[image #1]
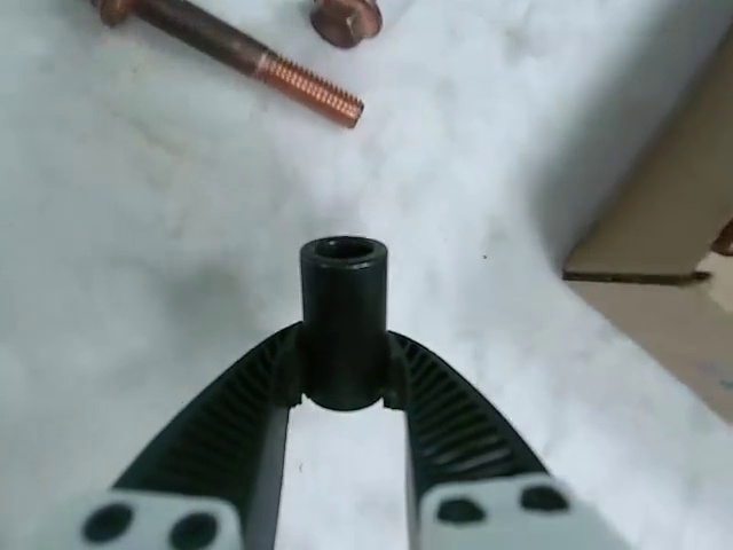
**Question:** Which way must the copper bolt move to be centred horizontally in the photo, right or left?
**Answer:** right

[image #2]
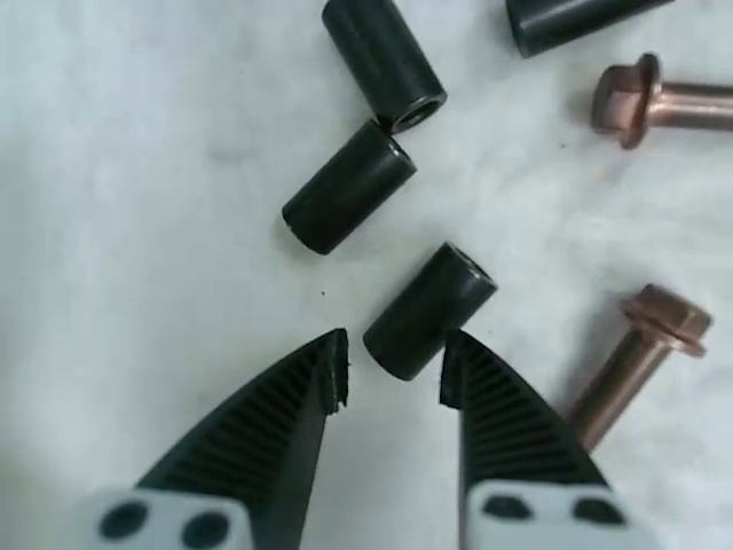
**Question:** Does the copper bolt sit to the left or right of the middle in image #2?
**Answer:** right

